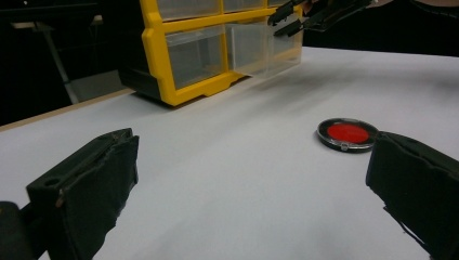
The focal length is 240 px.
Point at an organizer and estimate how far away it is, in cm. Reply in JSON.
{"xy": [181, 41], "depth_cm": 32.5}
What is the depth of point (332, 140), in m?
0.236
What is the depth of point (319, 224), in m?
0.161
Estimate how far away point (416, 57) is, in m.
0.516
